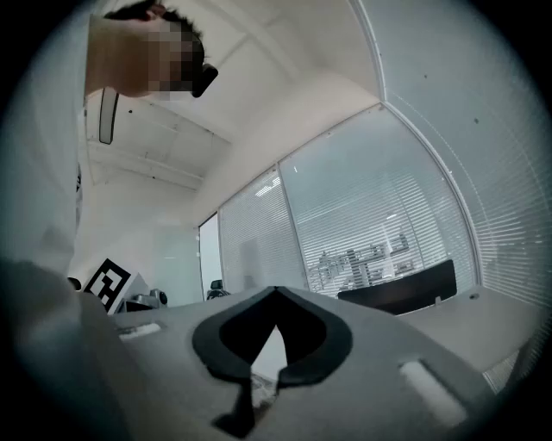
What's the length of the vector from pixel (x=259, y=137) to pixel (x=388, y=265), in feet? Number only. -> 6.5
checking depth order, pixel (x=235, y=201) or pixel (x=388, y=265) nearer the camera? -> pixel (x=388, y=265)
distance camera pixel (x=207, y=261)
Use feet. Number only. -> 6.6
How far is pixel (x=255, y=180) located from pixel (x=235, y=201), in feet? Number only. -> 1.4
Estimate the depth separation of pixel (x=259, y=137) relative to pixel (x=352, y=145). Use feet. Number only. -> 2.4
